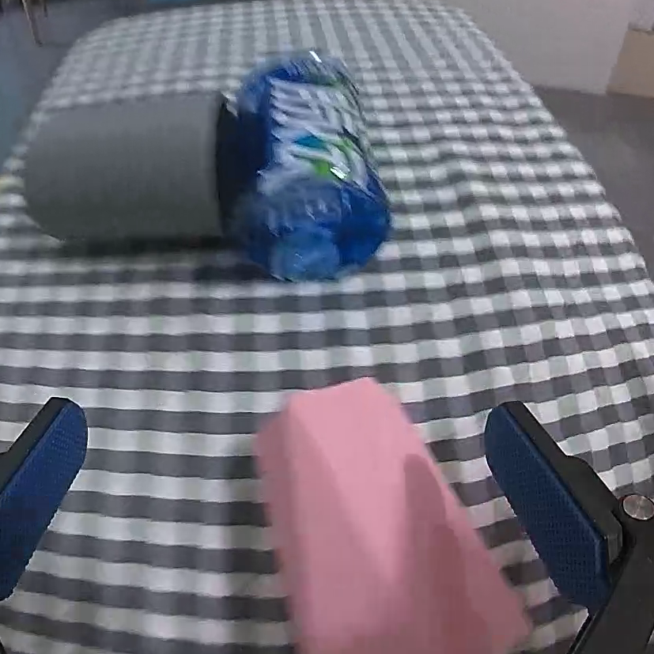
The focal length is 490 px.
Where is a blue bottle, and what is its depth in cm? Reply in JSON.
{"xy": [312, 211], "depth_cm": 19.5}
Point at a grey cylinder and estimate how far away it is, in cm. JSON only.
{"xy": [111, 172], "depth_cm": 20.6}
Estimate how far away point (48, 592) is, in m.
0.143
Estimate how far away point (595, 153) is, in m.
1.069
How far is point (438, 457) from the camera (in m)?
0.175
